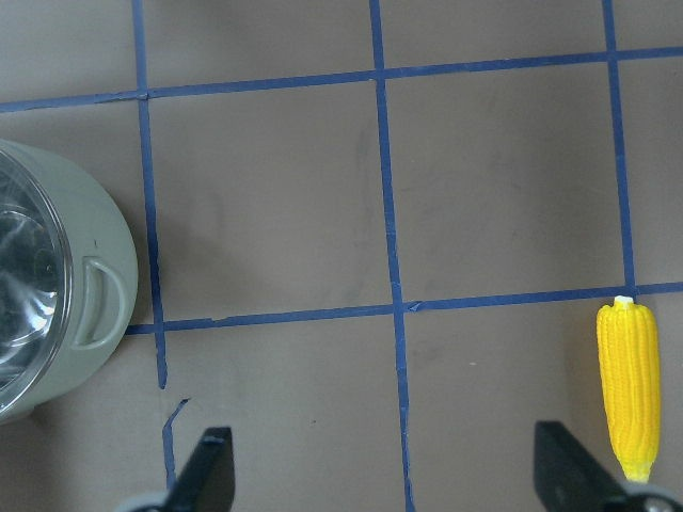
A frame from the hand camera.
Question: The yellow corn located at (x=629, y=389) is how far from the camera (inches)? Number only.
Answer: 18.3

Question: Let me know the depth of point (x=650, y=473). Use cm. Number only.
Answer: 50.0

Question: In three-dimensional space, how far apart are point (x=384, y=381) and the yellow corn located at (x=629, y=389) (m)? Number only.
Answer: 0.230

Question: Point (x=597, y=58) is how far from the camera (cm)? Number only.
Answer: 49.8

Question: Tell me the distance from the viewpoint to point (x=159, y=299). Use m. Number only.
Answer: 0.505

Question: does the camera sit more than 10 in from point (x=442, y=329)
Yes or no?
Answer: yes

